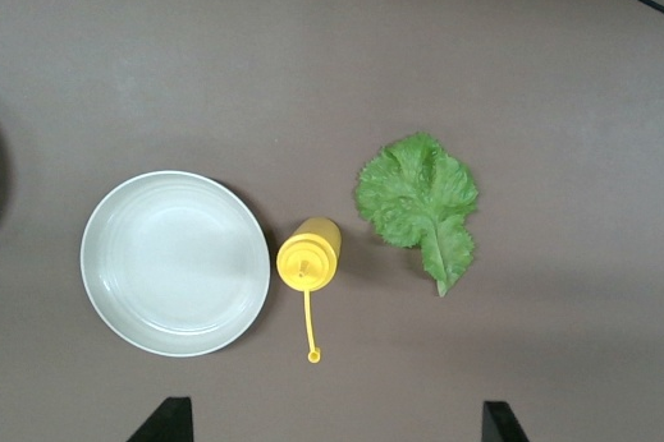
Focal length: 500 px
### Pushing the lettuce leaf away from the yellow squeeze bottle at column 310, row 254: left or right, camera view?
Right

### From the wrist camera's view, if the gripper slides right, is it moving toward or away from the lettuce leaf?
Toward

